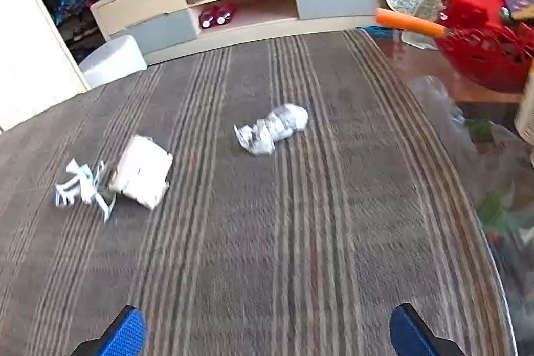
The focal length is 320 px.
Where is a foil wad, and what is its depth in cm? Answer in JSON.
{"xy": [273, 128], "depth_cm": 29.7}
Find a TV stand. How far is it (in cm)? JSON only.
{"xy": [245, 0], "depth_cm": 143.9}
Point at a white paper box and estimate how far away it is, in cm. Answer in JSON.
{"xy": [142, 171], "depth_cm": 28.8}
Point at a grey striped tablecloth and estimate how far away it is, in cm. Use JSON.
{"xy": [265, 245], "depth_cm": 24.7}
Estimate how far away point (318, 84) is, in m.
0.362
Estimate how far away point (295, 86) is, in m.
0.367
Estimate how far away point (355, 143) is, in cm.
29.1
